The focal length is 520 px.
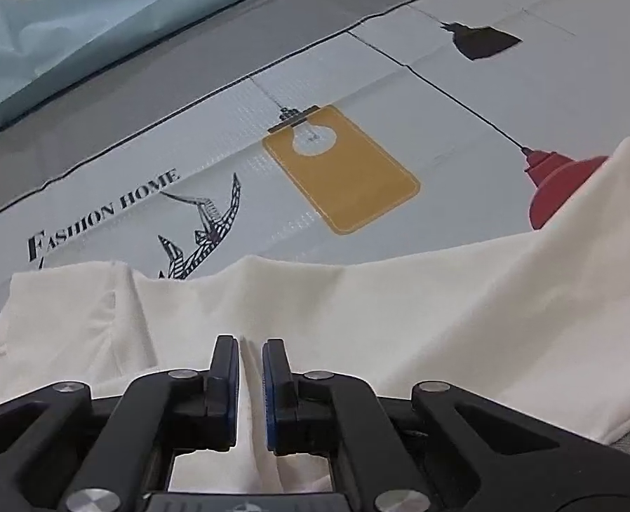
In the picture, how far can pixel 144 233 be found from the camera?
1.081 ft

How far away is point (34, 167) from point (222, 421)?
41.0cm

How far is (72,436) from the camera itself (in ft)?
0.251

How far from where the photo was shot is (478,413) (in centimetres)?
8.4

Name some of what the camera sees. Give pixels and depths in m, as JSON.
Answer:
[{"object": "printed sheet", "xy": [395, 88], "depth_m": 0.368}, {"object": "white shirt", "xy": [395, 305], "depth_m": 0.259}]

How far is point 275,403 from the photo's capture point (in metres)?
0.097

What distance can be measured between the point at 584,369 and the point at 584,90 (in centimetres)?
21.3

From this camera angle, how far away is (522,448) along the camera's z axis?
7.6 centimetres

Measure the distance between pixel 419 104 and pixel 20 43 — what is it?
413 millimetres

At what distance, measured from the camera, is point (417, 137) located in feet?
1.086

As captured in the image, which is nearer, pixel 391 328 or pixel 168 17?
pixel 391 328

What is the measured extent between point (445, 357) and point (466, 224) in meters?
0.085

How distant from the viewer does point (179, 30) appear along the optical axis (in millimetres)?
514

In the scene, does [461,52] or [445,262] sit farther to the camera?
[461,52]

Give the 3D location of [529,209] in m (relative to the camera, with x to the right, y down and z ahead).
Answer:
(0.120, -0.024, 0.277)

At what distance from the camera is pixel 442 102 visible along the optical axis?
347 millimetres

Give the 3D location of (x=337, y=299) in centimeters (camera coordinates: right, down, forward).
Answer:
(1.2, 2.2, 26.8)
